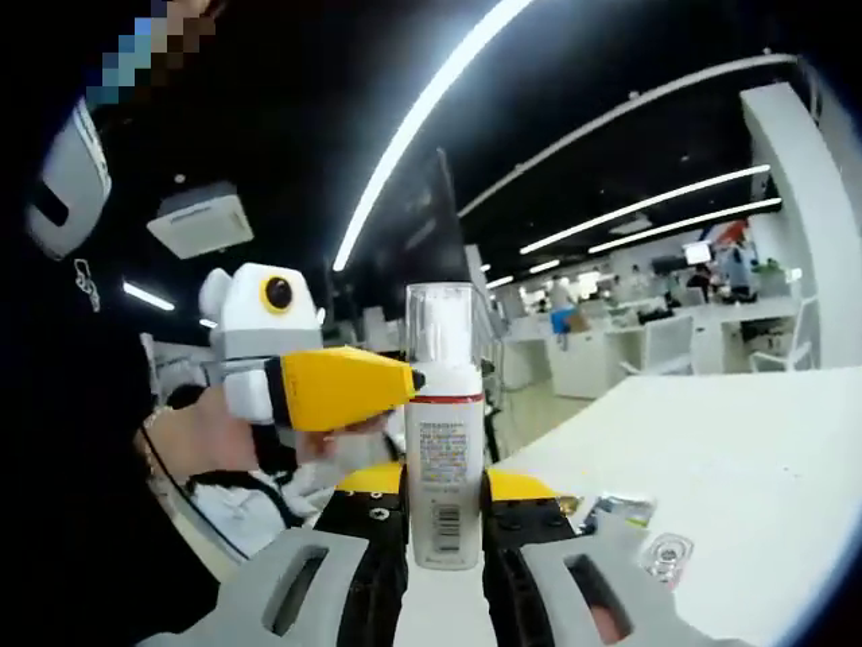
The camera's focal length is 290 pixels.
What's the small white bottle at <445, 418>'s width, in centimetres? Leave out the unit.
2.7
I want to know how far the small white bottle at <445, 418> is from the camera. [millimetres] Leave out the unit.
94
